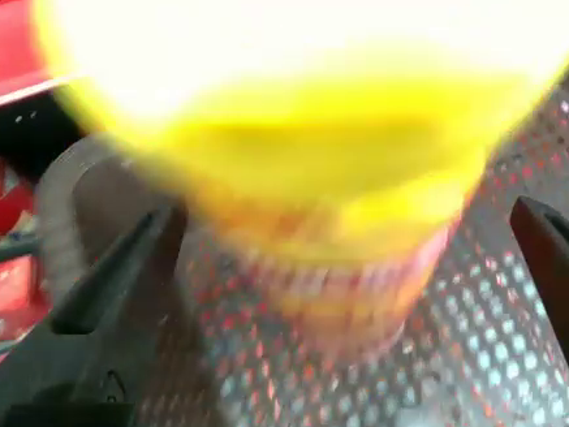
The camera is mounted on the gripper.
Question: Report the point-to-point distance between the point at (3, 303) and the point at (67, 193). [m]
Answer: 0.318 m

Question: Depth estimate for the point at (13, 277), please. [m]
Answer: 0.473 m

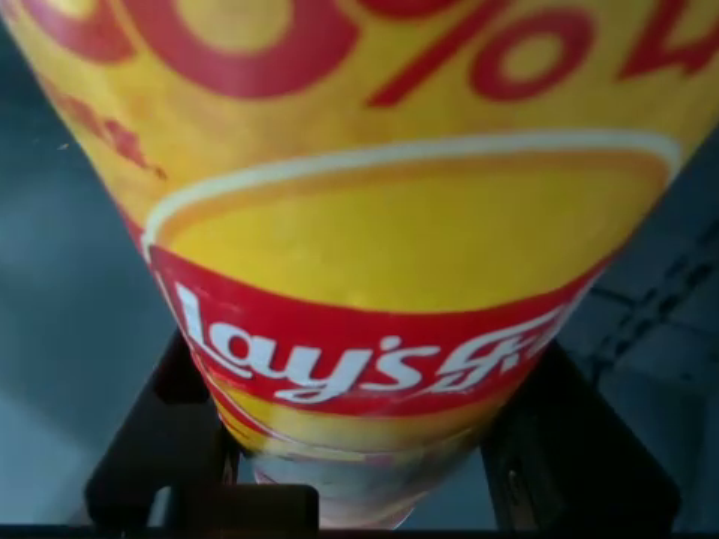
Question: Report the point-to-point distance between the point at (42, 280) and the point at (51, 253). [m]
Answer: 0.024 m

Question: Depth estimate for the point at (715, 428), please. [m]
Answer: 0.282 m

